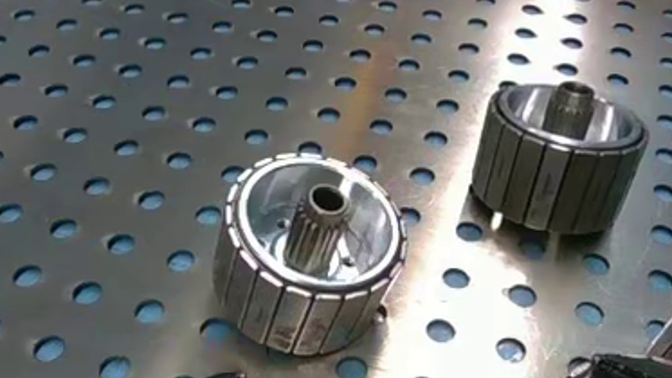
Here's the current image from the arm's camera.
Teleop here, how wide is the metal roller located at (559, 152) so I can set the jaws?
Options: 0.02 m | 0.04 m
Answer: 0.04 m
How far does the metal roller located at (559, 152) lie from the point of view of this shot?
Options: 0.07 m | 0.16 m
Answer: 0.16 m
